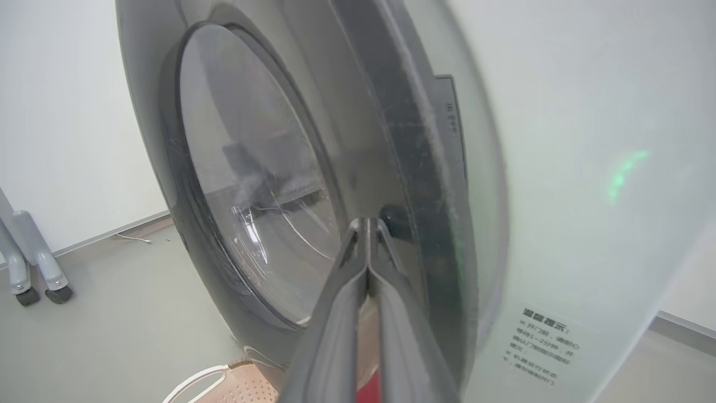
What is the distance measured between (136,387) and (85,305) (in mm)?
394

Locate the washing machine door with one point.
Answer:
(251, 185)

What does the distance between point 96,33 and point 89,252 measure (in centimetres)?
75.2

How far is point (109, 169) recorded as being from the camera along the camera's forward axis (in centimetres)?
80.5

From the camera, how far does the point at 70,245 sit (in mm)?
792

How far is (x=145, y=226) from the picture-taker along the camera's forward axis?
0.98 m

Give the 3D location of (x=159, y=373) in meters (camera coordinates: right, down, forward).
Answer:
(-0.427, 0.326, 0.566)

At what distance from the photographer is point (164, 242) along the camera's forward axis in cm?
102.3

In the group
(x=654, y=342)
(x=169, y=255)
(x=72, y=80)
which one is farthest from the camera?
(x=169, y=255)

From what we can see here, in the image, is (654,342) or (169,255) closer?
(654,342)

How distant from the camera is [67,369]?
56.7cm

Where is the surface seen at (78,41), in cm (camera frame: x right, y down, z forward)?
(-74.9, -48.0, 67.8)

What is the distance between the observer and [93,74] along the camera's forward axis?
2.377 feet

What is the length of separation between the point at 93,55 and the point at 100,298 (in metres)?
0.69

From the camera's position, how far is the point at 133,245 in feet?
3.31

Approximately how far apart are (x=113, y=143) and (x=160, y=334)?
58.8 cm

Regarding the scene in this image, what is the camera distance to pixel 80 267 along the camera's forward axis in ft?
2.94
